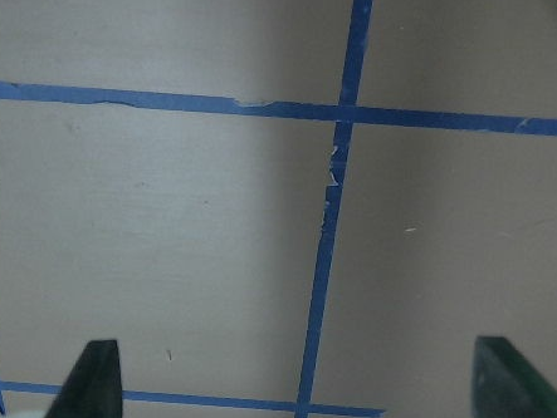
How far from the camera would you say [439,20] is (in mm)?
310

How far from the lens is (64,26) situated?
312 mm

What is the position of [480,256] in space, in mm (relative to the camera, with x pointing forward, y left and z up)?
(382, -129, -31)

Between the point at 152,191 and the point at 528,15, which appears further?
the point at 152,191

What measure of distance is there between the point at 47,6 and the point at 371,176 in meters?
0.204

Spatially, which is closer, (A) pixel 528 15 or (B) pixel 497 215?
(A) pixel 528 15

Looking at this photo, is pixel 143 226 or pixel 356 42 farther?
pixel 143 226

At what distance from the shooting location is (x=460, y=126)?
339 mm

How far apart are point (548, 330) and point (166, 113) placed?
0.295 m

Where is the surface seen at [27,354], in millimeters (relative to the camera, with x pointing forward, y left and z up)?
(426, 185, -108)

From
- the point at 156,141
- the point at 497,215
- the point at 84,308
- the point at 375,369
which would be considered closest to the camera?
the point at 156,141

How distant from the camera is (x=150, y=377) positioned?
43.5cm

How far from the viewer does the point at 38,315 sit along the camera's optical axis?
1.338ft

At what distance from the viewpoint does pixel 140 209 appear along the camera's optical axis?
365 millimetres

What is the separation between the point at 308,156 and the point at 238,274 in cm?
9.6

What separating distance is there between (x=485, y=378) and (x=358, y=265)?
24.8cm

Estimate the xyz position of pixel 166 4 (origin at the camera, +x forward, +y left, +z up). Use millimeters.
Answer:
(306, 59, 108)

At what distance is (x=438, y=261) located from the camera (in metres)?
0.384

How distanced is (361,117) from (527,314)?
0.610 feet

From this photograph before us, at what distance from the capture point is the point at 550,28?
0.312m

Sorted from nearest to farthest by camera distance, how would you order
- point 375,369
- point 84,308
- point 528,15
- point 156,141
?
1. point 528,15
2. point 156,141
3. point 84,308
4. point 375,369

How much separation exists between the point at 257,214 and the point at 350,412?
0.187 metres

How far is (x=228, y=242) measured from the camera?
377mm
